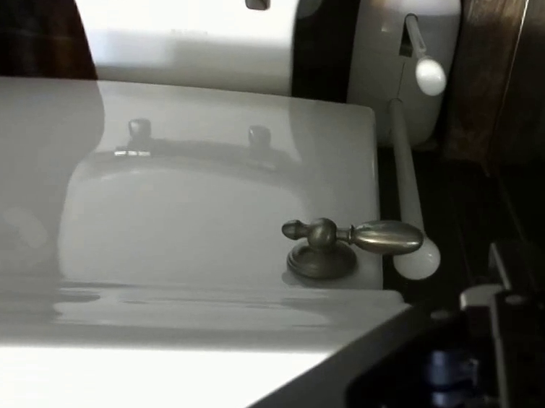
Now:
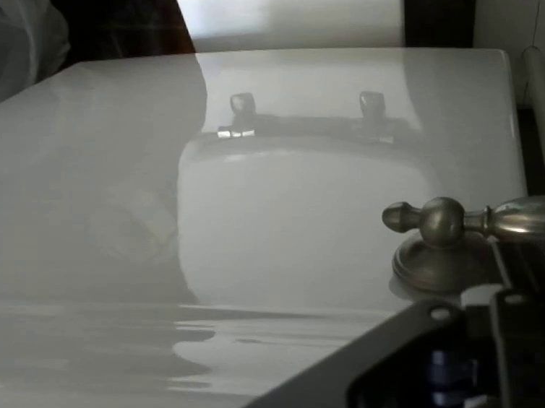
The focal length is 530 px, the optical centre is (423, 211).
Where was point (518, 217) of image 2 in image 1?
[370, 233]
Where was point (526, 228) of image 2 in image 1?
[375, 239]
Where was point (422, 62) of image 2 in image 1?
[304, 110]
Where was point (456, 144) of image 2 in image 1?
[332, 180]
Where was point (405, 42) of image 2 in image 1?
[291, 90]
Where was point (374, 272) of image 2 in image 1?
[273, 266]
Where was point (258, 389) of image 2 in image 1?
[208, 325]
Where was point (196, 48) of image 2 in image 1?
[98, 74]
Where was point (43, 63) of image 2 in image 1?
out of view
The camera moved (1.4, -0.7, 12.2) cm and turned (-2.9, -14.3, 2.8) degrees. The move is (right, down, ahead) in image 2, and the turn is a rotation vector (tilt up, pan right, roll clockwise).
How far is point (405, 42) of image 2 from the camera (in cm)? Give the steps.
Match in image 1: (291, 90)
Lens distortion: small
Without the rotation = (291, 90) rotated by (2.9, 14.3, -2.8) degrees = (419, 69)
Shift in y = 69 - 42 = 27 px
Pixels from centre = 69 - 211 = -142 px
Depth = (focal length * move down - pixels from centre * move ahead) / shift = (530 * (-0.7) - (-142) * 12.2) / 27 = (-371 - (-1732.4)) / 27 = 1361.4 / 27 = 50.4 cm
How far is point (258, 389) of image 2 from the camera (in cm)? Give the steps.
Match in image 1: (208, 325)
Lens distortion: small
Without the rotation = (208, 325) rotated by (2.9, 14.3, -2.8) degrees = (356, 297)
Shift in x = 356 - 258 = 98 px
Pixels from centre = 356 - 423 = -67 px
Depth = (focal length * move right - pixels from centre * move ahead) / shift = (530 * 1.4 - (-67) * 12.2) / 98 = (742 - (-817.4)) / 98 = 1559.4 / 98 = 15.9 cm
